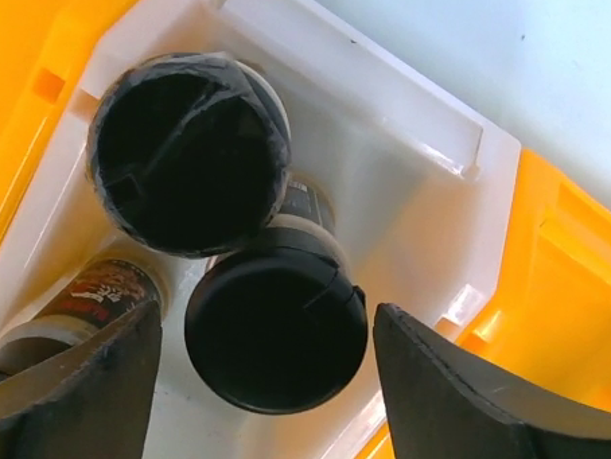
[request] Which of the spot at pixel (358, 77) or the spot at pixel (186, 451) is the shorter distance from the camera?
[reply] spot at pixel (358, 77)
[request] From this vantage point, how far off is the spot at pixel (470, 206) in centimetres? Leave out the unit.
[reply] 16
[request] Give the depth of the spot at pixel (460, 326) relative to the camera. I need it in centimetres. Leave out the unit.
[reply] 15
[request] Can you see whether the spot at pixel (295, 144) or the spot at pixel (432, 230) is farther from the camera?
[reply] spot at pixel (295, 144)
